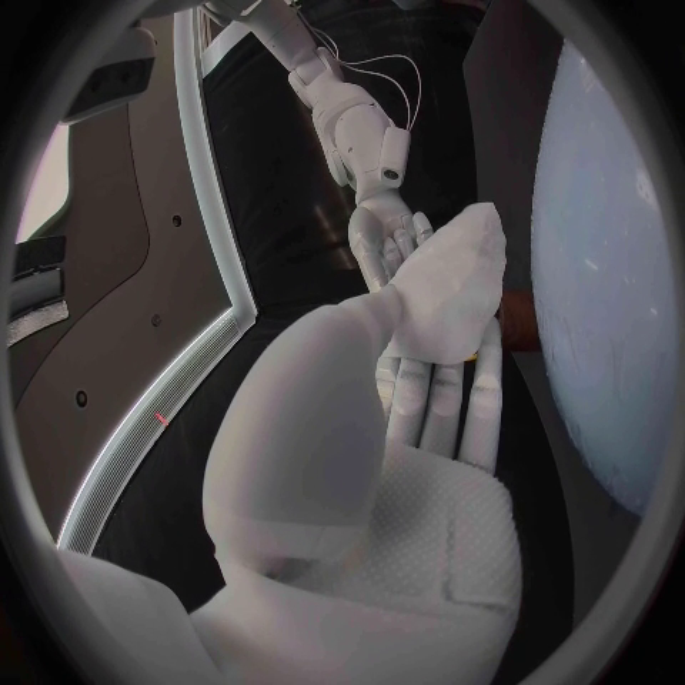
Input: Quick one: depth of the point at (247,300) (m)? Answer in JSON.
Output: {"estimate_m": 1.49}
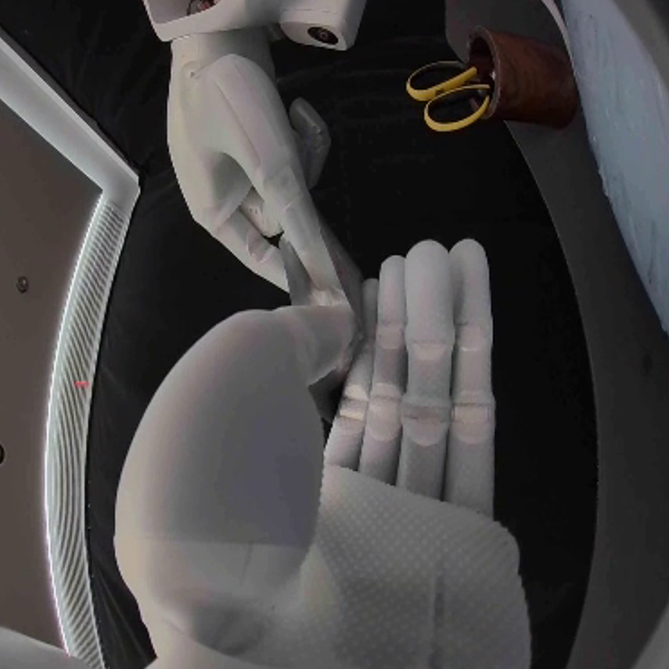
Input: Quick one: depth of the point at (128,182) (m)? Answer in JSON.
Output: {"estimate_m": 0.99}
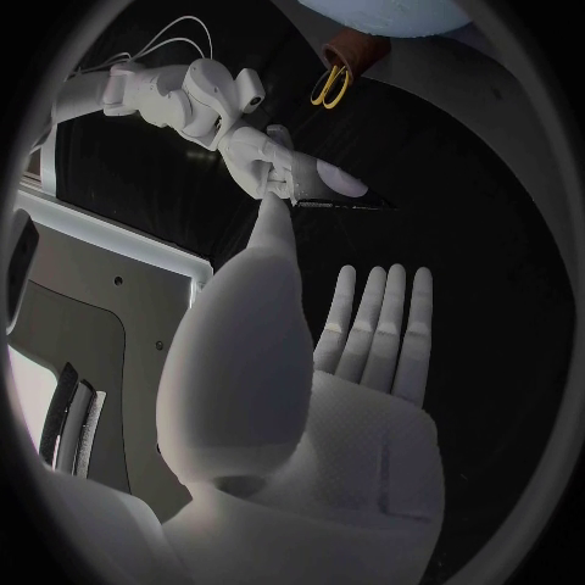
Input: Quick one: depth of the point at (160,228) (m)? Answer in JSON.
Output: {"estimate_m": 1.15}
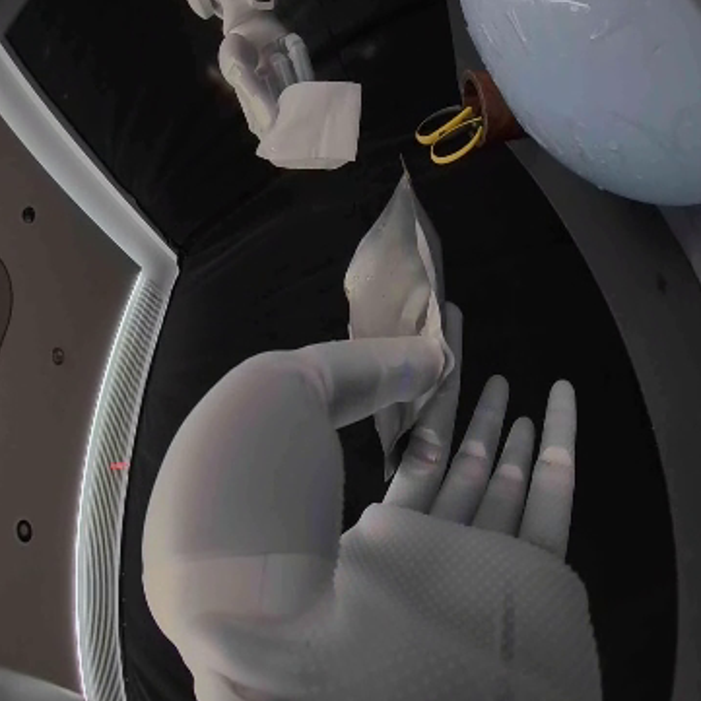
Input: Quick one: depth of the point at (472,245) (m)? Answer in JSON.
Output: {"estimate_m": 0.68}
